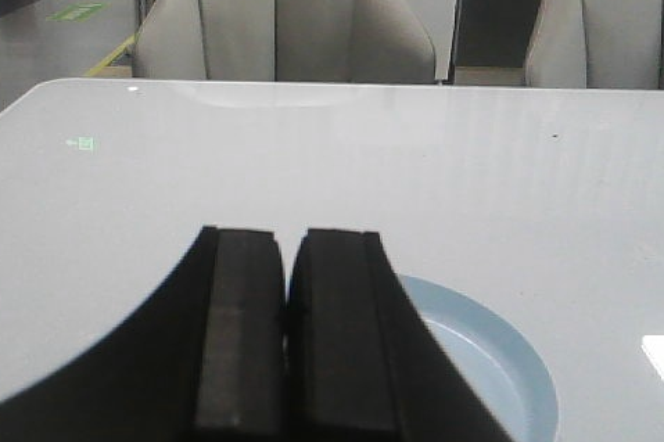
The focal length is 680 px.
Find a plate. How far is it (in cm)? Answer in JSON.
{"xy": [498, 365], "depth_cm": 39.2}
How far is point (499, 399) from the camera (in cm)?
36.4
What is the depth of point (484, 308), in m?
0.42
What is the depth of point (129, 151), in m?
0.68
